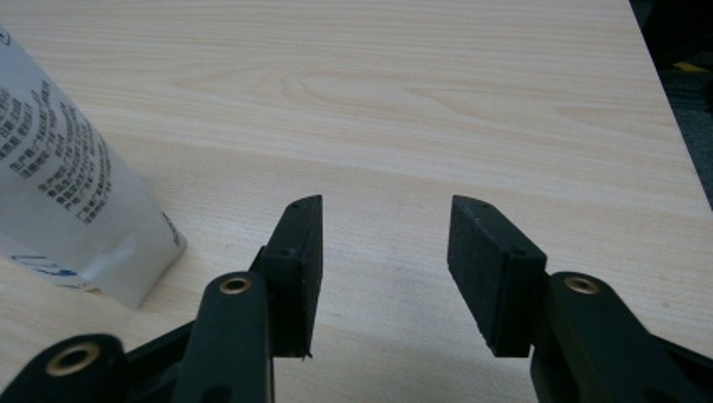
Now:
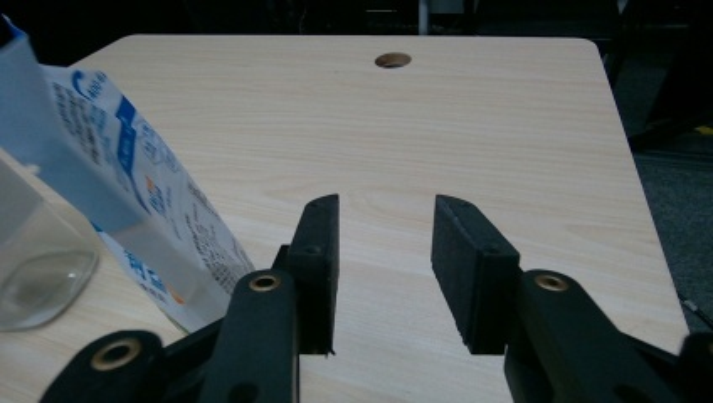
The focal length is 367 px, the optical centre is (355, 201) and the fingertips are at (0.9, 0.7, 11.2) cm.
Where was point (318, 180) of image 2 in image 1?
[245, 67]
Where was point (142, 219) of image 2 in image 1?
out of view
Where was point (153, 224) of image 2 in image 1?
out of view
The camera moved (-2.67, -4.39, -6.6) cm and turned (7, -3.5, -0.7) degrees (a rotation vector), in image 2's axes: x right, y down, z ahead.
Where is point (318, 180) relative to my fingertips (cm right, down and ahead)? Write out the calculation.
Match in image 1: (245, 67)
Lens distortion: small
Without the rotation = (245, 67) rotated by (-7, 3.5, 0.7) degrees = (274, 116)
Shift in y = 116 - 180 = -64 px
Pixels from centre = 116 - 201 = -85 px
Depth = (focal length × move down - pixels from centre × move ahead) / shift = (367 × (-4.39) - (-85) × (-6.6)) / (-64) = (-1611.13 - 561) / (-64) = -2172.13 / (-64) = 33.9 cm
Right of the camera = (x - centre x) × depth / focal length = (318 - 355) × 33.9 / 367 = -3.4 cm
Down from the camera = (y - centre y) × depth / focal length = (180 - 201) × 33.9 / 367 = -1.9 cm
From the fingertips = (right, down, depth) - fingertips = (-3.4, -1.9, 33.9) - (0.9, 0.7, 11.2) = (-4.3, -2.6, 22.7) cm
Is that point where the fingertips would close? no
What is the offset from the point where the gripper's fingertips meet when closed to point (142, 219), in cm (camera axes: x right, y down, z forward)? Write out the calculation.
Match in image 1: out of view, so can't triangulate
Estimated depth ≈ 12.3 cm
Right of the camera = (x - centre x) × depth / focal length = (142 - 355) × 12.3 / 367 = -7.1 cm
Down from the camera = (y - centre y) × depth / focal length = (219 - 201) × 12.3 / 367 = 0.6 cm
From the fingertips = (right, down, depth) - fingertips = (-7.1, 0.6, 12.3) - (0.9, 0.7, 11.2) = (-8.0, -0.1, 1.1) cm
Is that point where the fingertips would close? no
